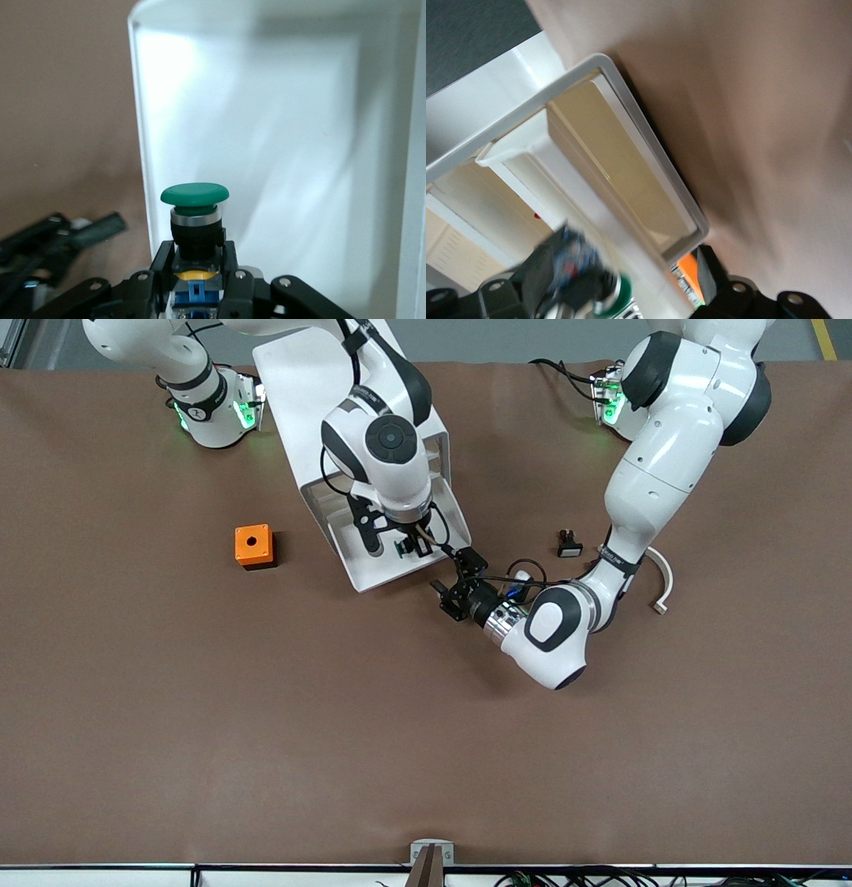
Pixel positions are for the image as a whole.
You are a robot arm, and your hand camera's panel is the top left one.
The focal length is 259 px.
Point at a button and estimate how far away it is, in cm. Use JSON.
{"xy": [195, 199], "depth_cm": 14.3}
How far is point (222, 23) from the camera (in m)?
0.25
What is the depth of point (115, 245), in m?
0.29
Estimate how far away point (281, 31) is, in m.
0.25
